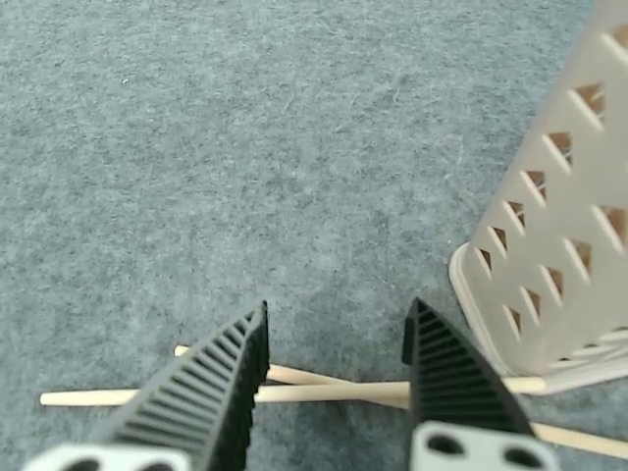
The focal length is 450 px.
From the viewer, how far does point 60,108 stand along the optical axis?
0.22 meters

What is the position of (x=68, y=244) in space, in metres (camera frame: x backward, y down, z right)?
(-0.192, 0.005, -0.102)

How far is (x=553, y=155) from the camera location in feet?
0.39

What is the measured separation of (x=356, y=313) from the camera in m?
0.19

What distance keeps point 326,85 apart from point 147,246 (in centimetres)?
12.3

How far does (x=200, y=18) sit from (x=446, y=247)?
184 millimetres

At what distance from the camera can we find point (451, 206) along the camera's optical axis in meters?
0.21

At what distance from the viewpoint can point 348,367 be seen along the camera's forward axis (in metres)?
0.18

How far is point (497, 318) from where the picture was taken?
166mm

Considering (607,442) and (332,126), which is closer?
(607,442)

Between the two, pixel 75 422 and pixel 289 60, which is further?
pixel 289 60

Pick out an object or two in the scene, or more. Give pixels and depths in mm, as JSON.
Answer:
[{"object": "crossed chopsticks", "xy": [324, 393], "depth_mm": 165}]

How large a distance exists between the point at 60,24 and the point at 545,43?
272mm

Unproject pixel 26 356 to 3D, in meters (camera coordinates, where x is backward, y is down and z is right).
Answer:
(-0.174, 0.048, -0.109)

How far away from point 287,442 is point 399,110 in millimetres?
166

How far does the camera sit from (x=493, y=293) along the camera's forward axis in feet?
0.54

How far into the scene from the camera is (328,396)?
165mm
